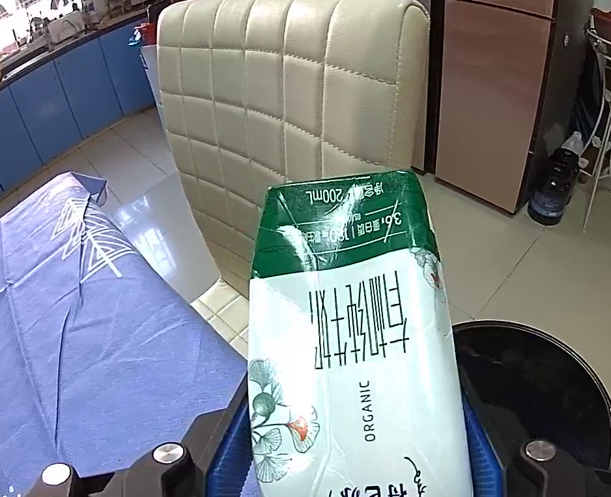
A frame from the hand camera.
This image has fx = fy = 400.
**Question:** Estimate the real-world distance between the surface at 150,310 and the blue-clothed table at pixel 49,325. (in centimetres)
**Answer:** My estimate is 11.7 cm.

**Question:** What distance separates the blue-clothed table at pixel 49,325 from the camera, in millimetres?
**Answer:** 324 mm or so.

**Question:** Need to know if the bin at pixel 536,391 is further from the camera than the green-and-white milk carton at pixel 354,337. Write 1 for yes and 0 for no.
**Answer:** 1

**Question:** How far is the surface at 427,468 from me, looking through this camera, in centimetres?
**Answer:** That's 7.6 cm.

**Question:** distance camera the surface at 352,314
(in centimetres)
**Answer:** It's about 10.0 cm away.

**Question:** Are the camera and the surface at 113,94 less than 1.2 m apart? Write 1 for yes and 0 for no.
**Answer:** 0

